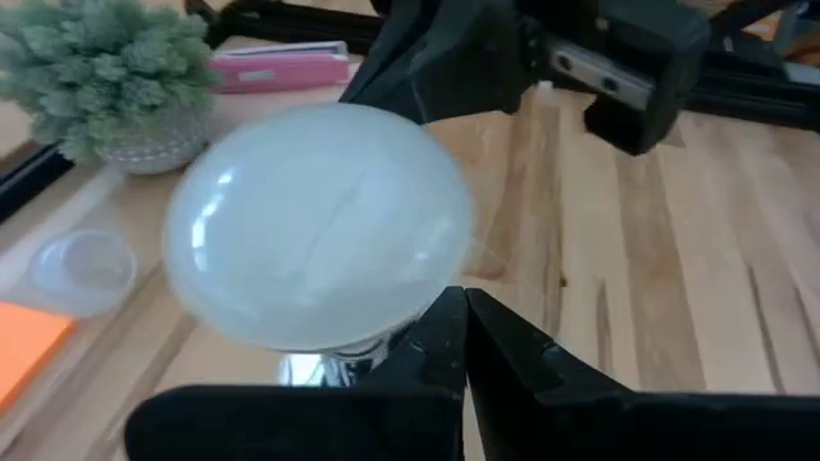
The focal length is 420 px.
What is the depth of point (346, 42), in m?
0.525
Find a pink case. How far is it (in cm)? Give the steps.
Pixel: (260, 72)
Edge pixels: (279, 53), (280, 89)
Apparent span = √((280 - 279)² + (89 - 53)²) = 36 px
True span ≈ 3.7 cm
Distance from the camera = focal length × true span / apparent span = 420 × 3.7 / 36 = 43.2 cm
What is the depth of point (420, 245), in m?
0.120
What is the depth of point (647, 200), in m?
0.376
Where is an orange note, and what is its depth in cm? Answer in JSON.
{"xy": [35, 331], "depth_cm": 26.3}
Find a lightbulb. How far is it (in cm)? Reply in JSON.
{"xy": [320, 218], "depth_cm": 12.0}
